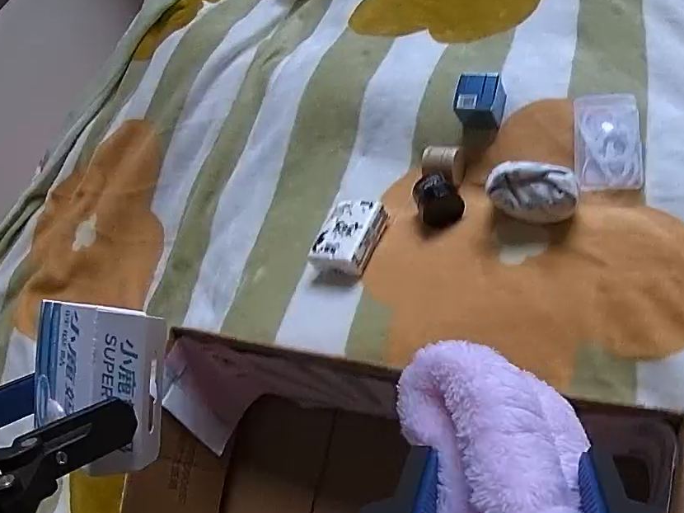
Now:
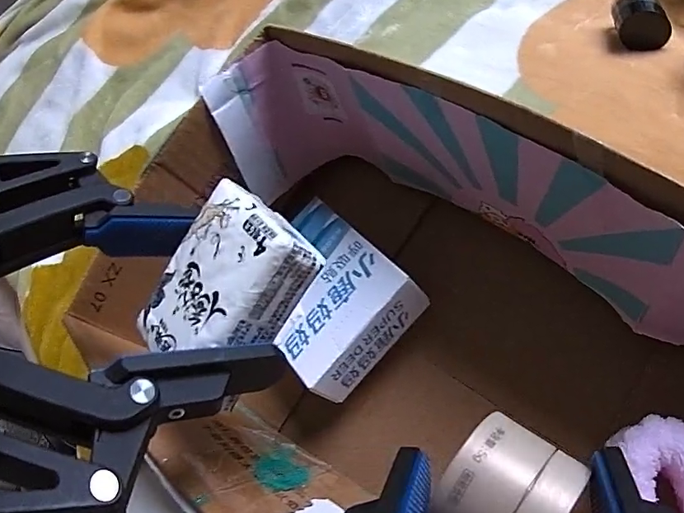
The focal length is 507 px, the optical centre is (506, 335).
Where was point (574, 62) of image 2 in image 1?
[399, 260]
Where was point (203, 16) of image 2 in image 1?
[109, 285]
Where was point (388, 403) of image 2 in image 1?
out of view
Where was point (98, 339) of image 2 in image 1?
out of view
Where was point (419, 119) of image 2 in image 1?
[300, 373]
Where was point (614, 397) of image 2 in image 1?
hidden
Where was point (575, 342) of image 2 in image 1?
hidden
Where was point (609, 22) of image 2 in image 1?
[415, 210]
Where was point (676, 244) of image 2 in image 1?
hidden
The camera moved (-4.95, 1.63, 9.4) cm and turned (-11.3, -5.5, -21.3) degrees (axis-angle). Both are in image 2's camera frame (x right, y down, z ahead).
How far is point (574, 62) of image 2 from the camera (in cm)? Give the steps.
In image 1: (399, 260)
Lens distortion: too large to triangulate
Depth by eye: about 27.9 cm
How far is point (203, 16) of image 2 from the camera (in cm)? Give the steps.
In image 1: (109, 285)
Lens distortion: too large to triangulate
Depth by eye: about 35.8 cm
